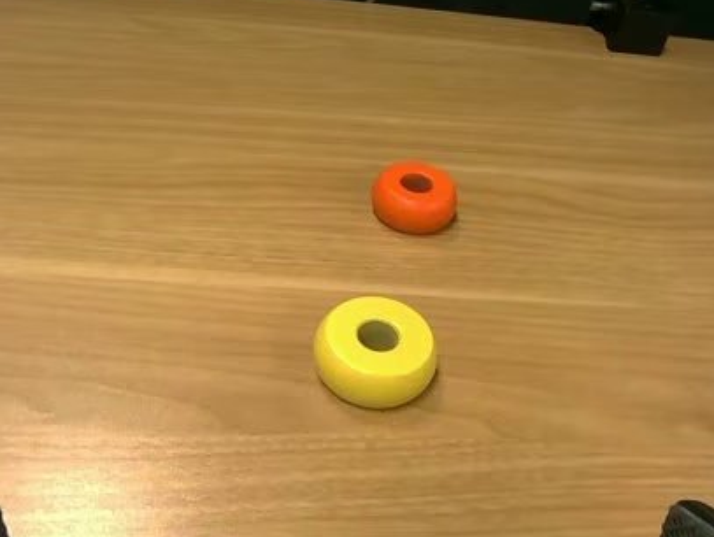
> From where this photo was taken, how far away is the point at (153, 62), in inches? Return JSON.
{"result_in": 17.9}
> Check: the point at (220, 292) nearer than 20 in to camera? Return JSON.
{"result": true}
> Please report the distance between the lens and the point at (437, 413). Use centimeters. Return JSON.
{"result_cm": 26.5}
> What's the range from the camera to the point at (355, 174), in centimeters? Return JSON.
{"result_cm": 38.4}
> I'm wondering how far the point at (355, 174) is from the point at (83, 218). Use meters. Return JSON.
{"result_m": 0.145}
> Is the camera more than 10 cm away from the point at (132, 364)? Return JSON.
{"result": true}
